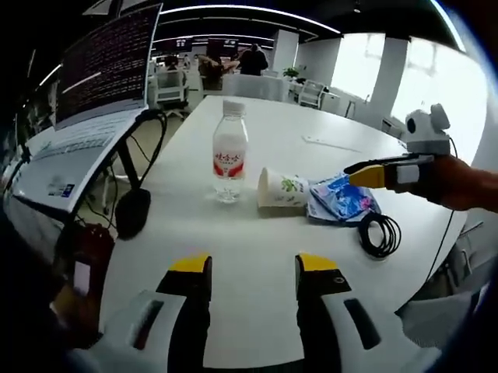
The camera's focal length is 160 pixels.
**After turning the image 90 degrees clockwise, is the black mouse below or above the blue packet at pixel (346, 201)?**
Above.

**Should someone behind the camera, looking the same way, grab the black mouse with their left or right hand to avoid reaching across their body?**
Left.

**Is this statement false or true: the bottle at pixel (230, 134) is not to the left of the blue packet at pixel (346, 201)?**
False.

